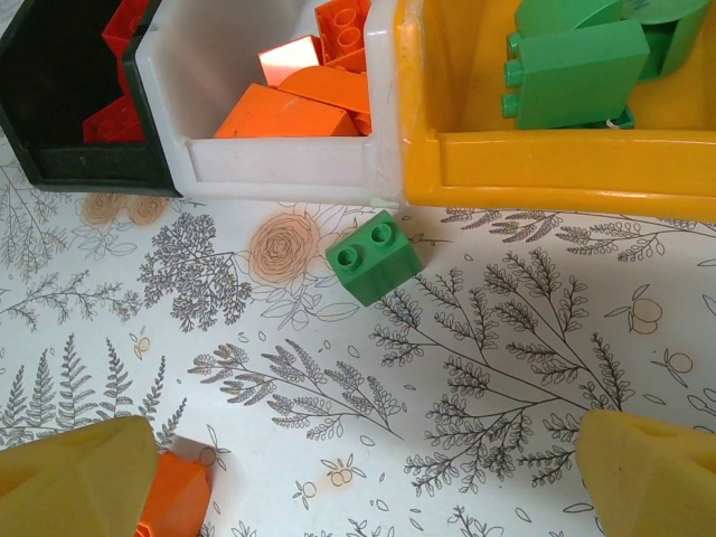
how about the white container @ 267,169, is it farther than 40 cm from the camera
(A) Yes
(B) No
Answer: (B)
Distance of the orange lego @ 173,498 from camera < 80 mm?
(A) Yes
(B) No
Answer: (B)
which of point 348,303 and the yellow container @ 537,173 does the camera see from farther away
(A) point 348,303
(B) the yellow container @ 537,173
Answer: (A)
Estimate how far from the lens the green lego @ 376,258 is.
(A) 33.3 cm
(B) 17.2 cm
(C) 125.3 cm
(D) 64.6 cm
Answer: (B)
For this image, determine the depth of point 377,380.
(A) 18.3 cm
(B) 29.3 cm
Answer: (A)
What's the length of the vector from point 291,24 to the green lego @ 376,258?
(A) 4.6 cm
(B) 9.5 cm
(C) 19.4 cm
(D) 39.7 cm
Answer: (C)
